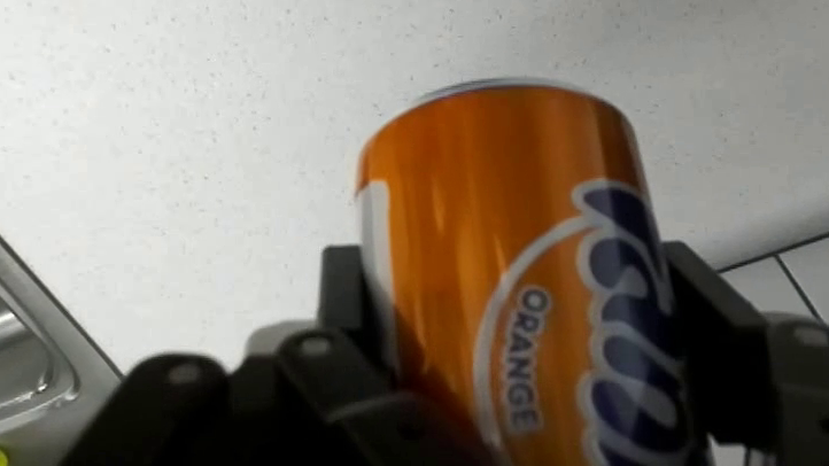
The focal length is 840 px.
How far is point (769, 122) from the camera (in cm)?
65.3
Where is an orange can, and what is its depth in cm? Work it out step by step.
Pixel: (510, 241)
Edge pixels: (382, 314), (664, 258)
Apparent size = sqrt((664 - 382)**2 + (314 - 258)**2) = 288 px
Actual size ~ 4.9 cm
Distance from the camera = focal length * actual size / apparent size = 840 * 4.9 / 288 = 14.3 cm
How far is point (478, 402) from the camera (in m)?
0.128
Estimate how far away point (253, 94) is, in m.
0.649
